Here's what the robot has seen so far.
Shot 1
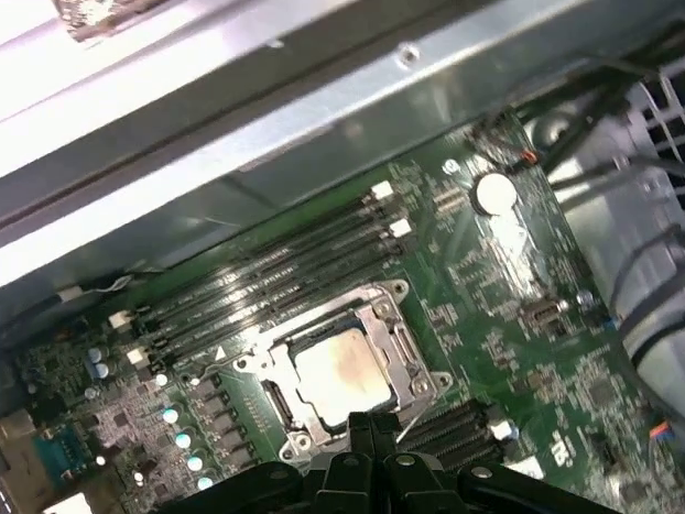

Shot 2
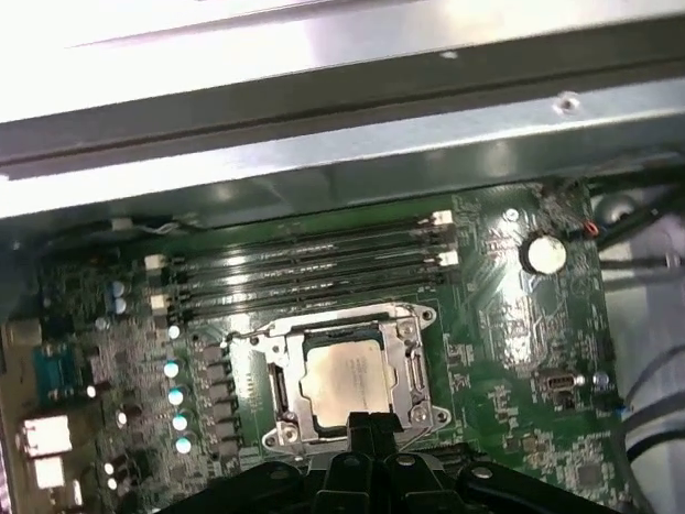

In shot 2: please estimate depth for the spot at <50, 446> 21.1 centimetres
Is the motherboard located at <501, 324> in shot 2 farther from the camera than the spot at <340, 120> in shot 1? yes
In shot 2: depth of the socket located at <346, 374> 22.9 centimetres
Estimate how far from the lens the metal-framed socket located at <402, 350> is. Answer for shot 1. 23.0 centimetres
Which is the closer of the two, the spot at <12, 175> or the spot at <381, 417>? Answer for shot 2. the spot at <12, 175>
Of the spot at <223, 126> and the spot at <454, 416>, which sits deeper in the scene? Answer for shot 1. the spot at <454, 416>
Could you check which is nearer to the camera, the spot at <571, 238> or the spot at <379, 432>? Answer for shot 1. the spot at <379, 432>
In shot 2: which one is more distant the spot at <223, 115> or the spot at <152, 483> the spot at <152, 483>
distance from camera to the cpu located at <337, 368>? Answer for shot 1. 22.9 centimetres
